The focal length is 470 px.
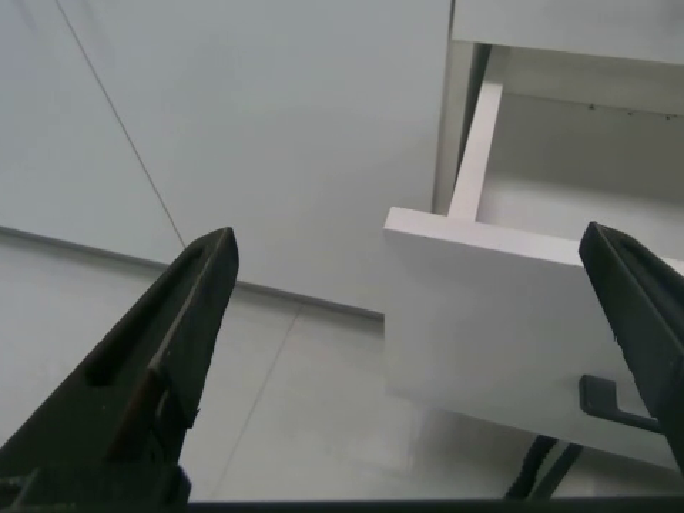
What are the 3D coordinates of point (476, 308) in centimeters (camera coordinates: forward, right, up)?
(25.7, 7.5, -2.9)

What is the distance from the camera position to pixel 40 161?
0.626 m

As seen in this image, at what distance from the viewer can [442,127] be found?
1.298ft

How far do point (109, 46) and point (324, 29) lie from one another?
221 millimetres

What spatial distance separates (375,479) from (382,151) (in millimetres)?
392

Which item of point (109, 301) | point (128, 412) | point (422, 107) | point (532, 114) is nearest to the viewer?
point (128, 412)

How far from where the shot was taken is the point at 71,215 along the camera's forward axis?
706mm

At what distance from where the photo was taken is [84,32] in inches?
17.49

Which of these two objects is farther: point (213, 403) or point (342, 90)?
point (213, 403)

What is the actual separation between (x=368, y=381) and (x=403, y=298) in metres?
0.399

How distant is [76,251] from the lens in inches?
32.99

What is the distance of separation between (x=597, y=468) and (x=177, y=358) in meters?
0.605

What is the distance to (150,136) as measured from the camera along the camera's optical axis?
1.711ft

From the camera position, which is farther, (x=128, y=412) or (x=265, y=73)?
(x=265, y=73)

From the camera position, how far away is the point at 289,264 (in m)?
0.620

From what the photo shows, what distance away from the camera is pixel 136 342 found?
0.285ft

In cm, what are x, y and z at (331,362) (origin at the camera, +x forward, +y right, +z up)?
(66.8, -1.7, -15.3)

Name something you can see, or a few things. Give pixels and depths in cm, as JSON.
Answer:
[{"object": "floor", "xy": [9, 308], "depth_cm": 77.5}, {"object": "open drawer", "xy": [495, 328], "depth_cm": 26.4}]
